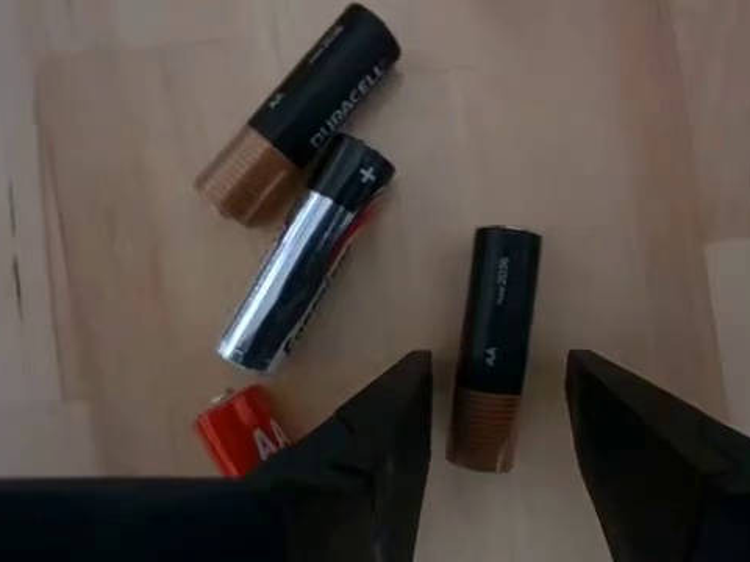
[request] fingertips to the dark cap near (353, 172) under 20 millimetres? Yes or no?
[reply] no
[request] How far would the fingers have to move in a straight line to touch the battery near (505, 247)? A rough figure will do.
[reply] about 3 centimetres
